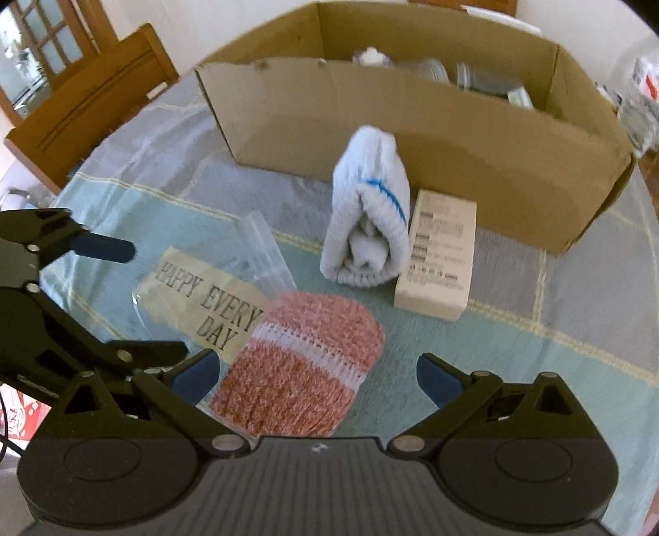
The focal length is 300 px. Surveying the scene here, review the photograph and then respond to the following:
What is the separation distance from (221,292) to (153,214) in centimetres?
12.0

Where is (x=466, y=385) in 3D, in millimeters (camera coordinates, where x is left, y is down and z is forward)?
(-48, 34, 89)

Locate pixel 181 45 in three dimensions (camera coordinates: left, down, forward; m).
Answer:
(0.755, -1.285, 1.167)

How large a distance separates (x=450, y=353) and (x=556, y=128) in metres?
0.14

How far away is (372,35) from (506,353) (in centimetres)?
34.9

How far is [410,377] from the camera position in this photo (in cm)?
15.8

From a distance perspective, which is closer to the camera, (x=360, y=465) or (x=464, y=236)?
(x=360, y=465)

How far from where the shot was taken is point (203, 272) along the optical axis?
210 mm

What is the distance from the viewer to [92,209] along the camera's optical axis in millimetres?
272

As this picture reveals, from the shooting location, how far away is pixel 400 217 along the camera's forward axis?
0.14m

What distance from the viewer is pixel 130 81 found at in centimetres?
44.0

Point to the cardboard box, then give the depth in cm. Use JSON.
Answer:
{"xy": [453, 136], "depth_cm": 14.0}

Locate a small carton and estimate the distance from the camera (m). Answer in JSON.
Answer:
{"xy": [439, 256], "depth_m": 0.164}

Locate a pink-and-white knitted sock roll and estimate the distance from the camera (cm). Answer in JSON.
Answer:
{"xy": [301, 365], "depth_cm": 13.4}

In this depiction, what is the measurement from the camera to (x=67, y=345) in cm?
10.6

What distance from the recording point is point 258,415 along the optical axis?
126 millimetres

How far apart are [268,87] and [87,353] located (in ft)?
0.59

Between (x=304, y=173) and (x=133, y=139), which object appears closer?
(x=304, y=173)

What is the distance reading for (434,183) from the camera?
7.07 inches

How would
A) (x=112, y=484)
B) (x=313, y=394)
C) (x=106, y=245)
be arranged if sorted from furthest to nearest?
(x=106, y=245) > (x=313, y=394) > (x=112, y=484)

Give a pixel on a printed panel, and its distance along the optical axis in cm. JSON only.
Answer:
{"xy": [206, 303], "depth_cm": 19.8}
